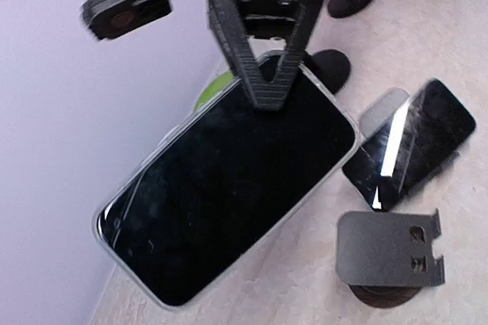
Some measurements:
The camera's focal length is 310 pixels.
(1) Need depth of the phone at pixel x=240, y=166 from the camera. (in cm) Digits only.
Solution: 15.5
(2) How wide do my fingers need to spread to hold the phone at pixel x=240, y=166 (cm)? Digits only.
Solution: 6.9
